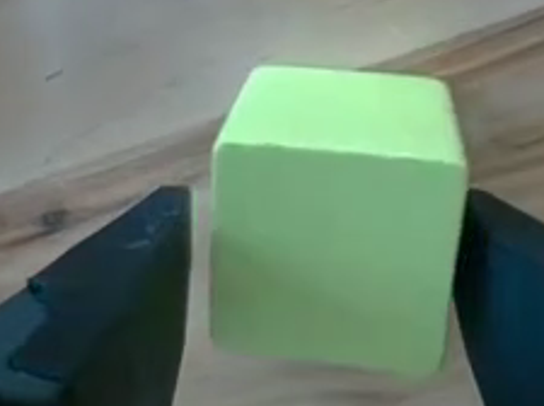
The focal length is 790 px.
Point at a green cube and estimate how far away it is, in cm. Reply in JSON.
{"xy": [337, 216], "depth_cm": 9.1}
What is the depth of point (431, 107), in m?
0.104
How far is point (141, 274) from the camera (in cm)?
7.7
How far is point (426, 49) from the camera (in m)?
0.117
